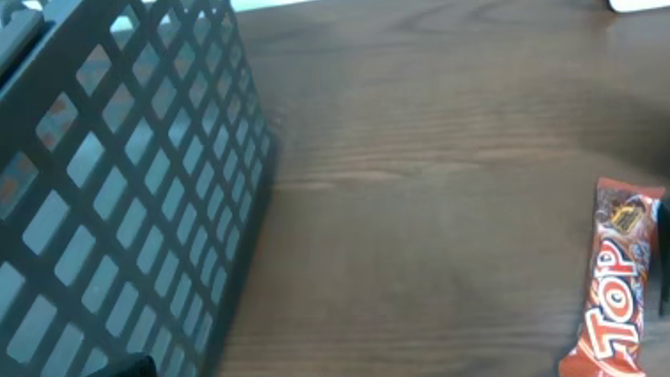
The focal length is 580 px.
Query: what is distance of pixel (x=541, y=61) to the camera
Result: 57.3 cm
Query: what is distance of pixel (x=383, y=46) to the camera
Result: 65.7 cm
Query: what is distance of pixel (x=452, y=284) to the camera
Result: 42.6 cm
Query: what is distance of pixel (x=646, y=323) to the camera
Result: 36.4 cm
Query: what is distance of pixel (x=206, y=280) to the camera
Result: 39.5 cm
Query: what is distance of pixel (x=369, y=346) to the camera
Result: 41.1 cm
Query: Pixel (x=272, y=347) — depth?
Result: 43.2 cm
